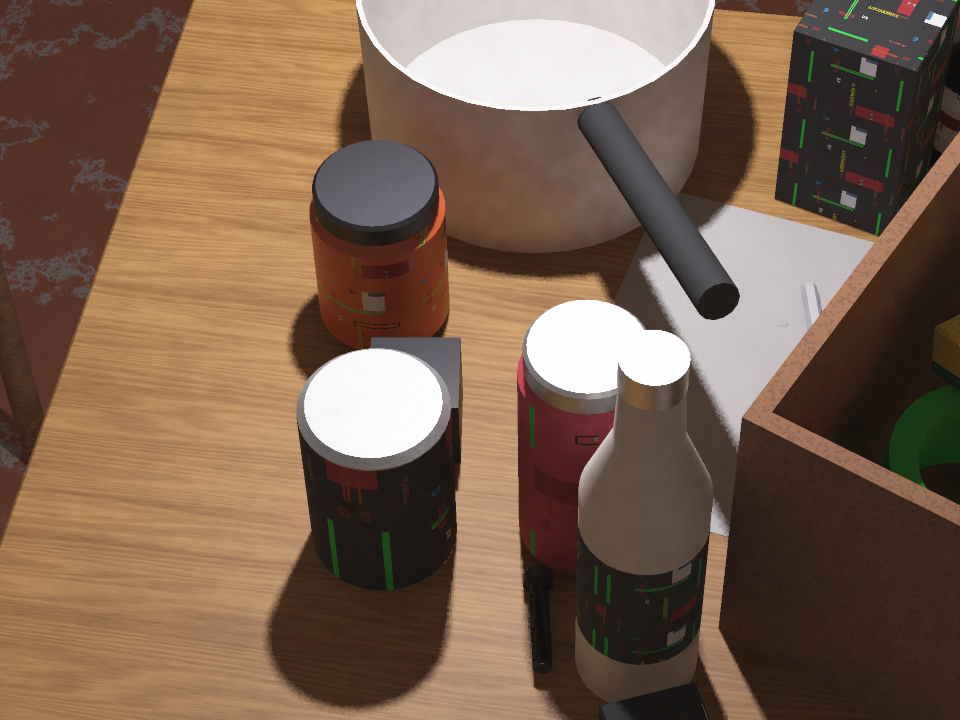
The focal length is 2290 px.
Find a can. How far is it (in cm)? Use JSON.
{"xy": [378, 468], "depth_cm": 107.2}
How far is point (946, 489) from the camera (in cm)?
118.4
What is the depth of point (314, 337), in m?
1.26
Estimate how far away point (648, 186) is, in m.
1.15
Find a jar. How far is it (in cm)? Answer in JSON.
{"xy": [379, 243], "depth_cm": 118.3}
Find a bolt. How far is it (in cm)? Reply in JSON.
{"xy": [539, 616], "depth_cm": 113.0}
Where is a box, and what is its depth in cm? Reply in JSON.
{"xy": [863, 106], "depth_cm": 123.5}
